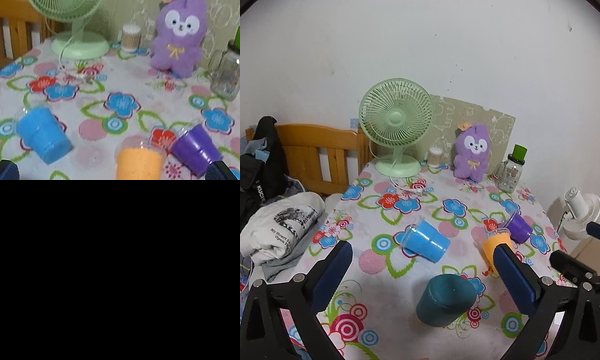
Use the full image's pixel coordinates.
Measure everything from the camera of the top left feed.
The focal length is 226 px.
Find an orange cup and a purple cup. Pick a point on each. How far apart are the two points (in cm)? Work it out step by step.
Orange cup: at (137, 176), depth ~ 27.8 cm
Purple cup: at (194, 148), depth ~ 33.0 cm
Offset across the image ~ 9.9 cm
Depth offset = 33.0 - 27.8 = 5.2 cm
Total distance = sqrt(offset across the image**2 + depth offset**2) = sqrt(9.9**2 + 5.2**2) = 11.2 cm
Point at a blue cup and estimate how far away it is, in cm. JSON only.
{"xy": [42, 137], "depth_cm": 31.8}
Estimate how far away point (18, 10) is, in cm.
74.0
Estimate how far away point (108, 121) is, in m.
0.434
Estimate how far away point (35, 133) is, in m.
0.321
